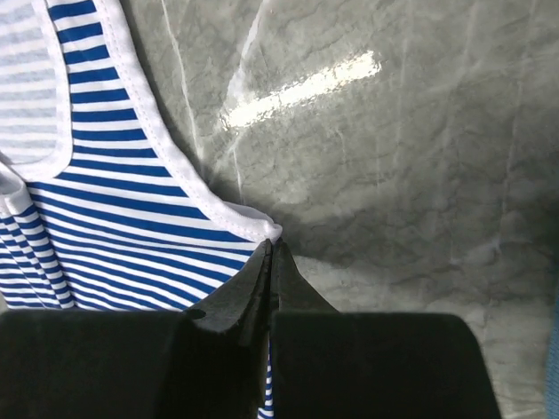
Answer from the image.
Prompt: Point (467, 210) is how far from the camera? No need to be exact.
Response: 11 cm.

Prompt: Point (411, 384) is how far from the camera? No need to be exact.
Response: 3 cm.

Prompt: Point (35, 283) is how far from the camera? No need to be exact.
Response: 27 cm.

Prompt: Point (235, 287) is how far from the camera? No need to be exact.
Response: 9 cm.

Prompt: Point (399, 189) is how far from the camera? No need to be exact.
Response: 12 cm.

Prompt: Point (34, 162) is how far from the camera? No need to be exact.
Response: 21 cm.

